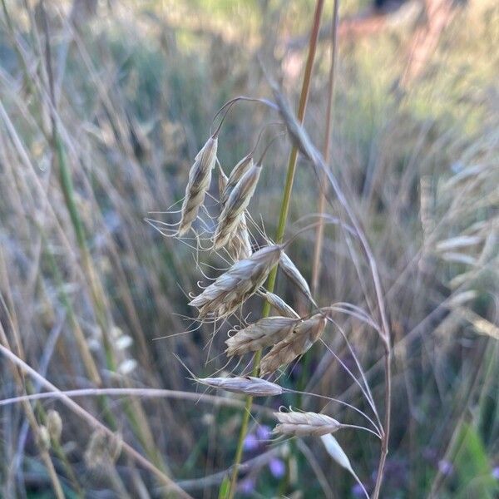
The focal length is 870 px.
### Give your best guess for how wide the dried seed husk @ column 198, row 184 is.
Best guess: 0.005m.

### What's the span of the dried seed husk @ column 198, row 184 along its longest direction?
It's about 0.022m long.

